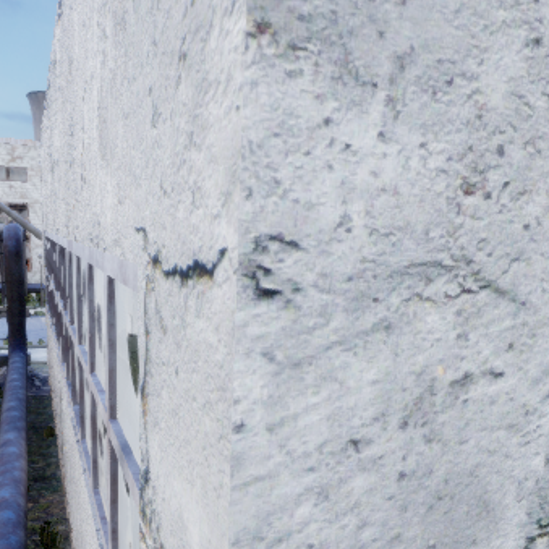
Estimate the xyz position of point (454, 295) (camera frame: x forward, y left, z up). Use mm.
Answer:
(1504, -504, -69)

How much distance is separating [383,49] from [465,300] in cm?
70

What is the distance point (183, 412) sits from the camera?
64.3 inches

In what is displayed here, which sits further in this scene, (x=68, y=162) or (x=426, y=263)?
(x=68, y=162)

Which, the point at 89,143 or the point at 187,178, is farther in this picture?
the point at 89,143

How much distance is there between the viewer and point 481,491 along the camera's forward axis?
1.64 metres

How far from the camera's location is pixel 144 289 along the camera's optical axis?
2.17 m

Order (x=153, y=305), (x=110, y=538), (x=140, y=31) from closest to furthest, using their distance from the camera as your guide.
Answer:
1. (x=153, y=305)
2. (x=140, y=31)
3. (x=110, y=538)

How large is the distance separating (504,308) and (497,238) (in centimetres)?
21

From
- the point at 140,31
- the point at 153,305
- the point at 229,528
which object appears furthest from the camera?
the point at 140,31

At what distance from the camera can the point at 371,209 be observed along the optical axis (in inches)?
53.5

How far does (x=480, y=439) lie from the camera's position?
1612 mm

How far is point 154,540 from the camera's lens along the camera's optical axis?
2.07 metres

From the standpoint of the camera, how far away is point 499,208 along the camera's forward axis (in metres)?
1.54

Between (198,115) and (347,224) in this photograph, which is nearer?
(347,224)

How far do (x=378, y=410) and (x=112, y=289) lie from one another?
2541mm

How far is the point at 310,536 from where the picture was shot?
1.37 meters

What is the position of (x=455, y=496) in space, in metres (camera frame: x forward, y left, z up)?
(1.59, -0.57, -0.70)

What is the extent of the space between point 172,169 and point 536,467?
158cm

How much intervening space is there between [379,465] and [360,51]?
42.5 inches

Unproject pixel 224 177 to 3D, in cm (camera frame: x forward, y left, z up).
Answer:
(129, 13, 23)

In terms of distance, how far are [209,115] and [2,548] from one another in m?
6.90

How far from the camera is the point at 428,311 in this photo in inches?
57.9
